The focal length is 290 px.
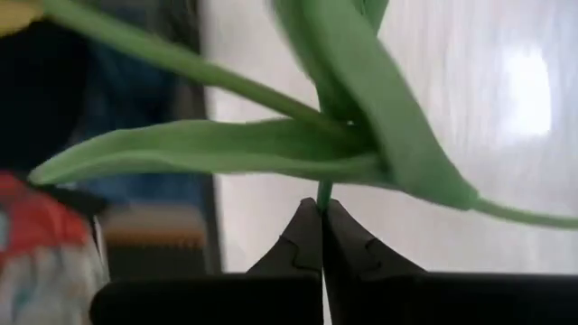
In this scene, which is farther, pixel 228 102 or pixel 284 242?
pixel 228 102

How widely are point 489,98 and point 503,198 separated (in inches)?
2.69

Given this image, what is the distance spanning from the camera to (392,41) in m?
0.23

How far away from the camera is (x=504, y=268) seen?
19.3 centimetres

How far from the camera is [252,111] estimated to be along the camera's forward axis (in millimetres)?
275

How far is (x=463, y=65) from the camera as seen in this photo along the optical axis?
206 millimetres

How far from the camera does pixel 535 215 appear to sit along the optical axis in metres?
0.19

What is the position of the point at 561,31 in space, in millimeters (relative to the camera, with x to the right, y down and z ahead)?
(170, -85, 183)

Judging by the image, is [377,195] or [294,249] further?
[377,195]

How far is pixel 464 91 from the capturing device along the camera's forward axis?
20.5cm

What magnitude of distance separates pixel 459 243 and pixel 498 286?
7.82 inches

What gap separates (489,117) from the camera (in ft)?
0.65

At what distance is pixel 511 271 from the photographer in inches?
7.54

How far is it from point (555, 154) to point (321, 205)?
179mm

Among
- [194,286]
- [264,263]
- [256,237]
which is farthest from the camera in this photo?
[256,237]

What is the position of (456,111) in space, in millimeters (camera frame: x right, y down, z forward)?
(117, -38, 207)

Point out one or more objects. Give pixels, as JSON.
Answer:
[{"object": "long leaves", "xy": [272, 145]}, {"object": "thin green stem", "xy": [322, 189]}]
